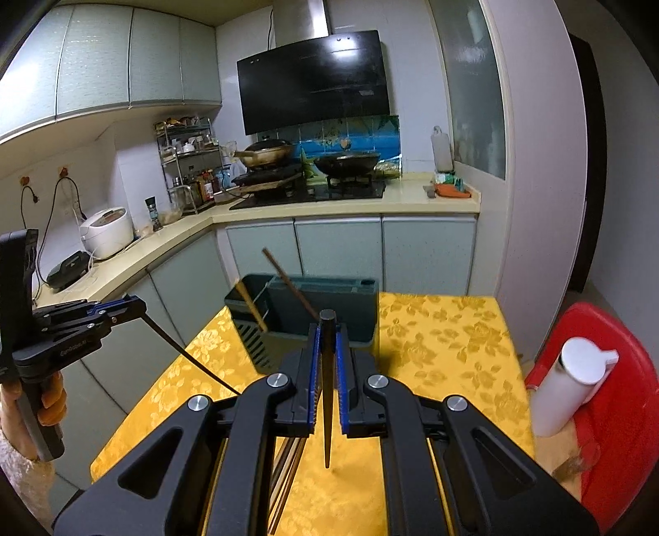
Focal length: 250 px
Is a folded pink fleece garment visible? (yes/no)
No.

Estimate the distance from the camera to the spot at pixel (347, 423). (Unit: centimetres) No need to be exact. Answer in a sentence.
From the viewpoint of this photo, the spot at pixel (347, 423) is 7 centimeters away.

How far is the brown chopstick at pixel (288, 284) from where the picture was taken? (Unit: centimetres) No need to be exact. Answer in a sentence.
The distance between the lens and the brown chopstick at pixel (288, 284) is 34 centimeters.

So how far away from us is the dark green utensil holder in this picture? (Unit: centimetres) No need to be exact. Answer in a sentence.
Measured from the camera, the dark green utensil holder is 34 centimeters away.

